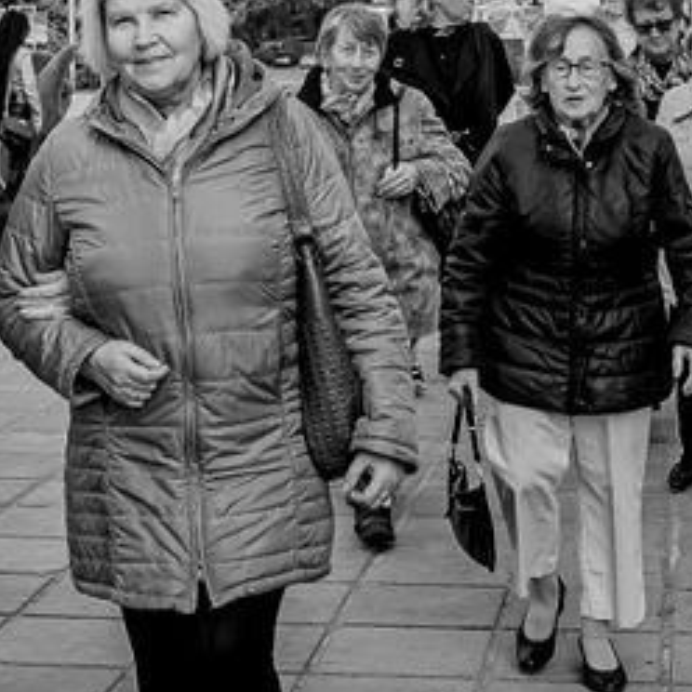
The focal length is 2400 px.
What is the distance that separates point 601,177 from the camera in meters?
5.79

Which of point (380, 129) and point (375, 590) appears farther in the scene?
point (380, 129)

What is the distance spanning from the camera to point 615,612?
5848 millimetres

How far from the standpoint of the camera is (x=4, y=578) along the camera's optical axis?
276 inches

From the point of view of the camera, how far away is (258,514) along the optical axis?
13.5ft

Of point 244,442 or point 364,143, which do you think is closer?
point 244,442

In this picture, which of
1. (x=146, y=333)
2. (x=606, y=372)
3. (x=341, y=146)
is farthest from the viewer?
(x=341, y=146)

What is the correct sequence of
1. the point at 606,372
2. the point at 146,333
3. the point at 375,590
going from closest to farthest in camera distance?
the point at 146,333, the point at 606,372, the point at 375,590

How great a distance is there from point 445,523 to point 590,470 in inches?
72.8

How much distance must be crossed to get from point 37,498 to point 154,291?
424 cm

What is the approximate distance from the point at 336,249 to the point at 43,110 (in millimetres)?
8759

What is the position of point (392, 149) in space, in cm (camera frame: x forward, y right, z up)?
(840, 16, 69)

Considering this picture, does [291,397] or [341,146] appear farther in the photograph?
[341,146]

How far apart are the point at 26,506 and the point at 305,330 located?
13.2ft

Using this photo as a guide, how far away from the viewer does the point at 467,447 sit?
6.19 m

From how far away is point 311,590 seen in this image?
6841mm

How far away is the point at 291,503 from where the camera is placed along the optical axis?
415 centimetres

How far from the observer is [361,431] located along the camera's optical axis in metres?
4.17

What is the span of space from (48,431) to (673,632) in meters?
3.72

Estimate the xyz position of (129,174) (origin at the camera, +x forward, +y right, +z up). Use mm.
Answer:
(4109, -371, 294)

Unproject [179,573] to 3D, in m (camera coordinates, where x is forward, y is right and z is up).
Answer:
(4.09, -0.28, -0.38)

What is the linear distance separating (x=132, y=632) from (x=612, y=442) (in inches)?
74.2

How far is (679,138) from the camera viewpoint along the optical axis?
26.2ft
